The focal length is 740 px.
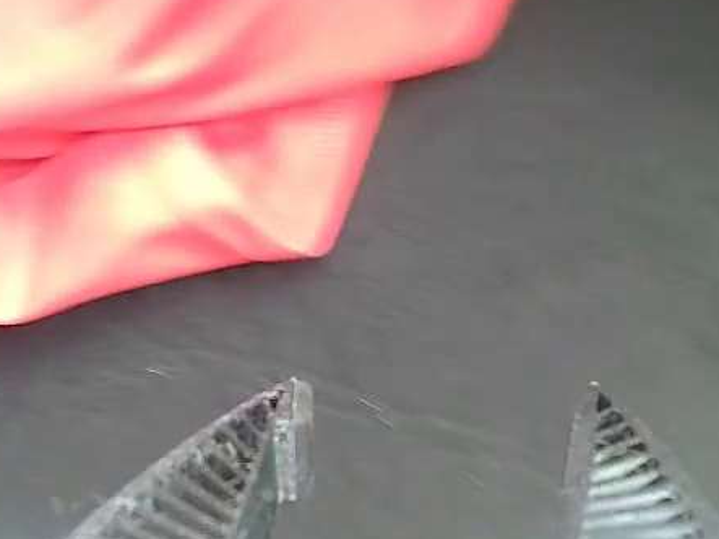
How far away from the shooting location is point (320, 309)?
0.244m

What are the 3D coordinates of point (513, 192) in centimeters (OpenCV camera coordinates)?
(5.1, -2.5, 24.6)

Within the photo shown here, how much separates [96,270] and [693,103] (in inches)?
8.00

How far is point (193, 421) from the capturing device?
0.242 meters

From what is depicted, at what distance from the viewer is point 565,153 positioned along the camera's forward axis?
0.810 ft

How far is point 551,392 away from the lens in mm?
245

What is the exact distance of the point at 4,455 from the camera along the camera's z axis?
0.242 m

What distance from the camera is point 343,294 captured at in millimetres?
245

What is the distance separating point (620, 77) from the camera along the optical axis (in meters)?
0.248

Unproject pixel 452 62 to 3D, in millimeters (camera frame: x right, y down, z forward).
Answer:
(31, -69, 248)

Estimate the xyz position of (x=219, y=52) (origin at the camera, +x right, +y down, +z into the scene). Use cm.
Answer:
(-4.5, -7.1, 24.0)

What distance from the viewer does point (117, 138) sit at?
242 millimetres

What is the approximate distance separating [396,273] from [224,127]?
0.249 feet

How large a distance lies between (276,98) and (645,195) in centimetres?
12.6

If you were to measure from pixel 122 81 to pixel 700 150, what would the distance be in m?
0.188

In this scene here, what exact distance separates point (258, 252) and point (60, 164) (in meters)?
0.072

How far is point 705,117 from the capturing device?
0.248m

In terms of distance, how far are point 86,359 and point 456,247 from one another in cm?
12.9
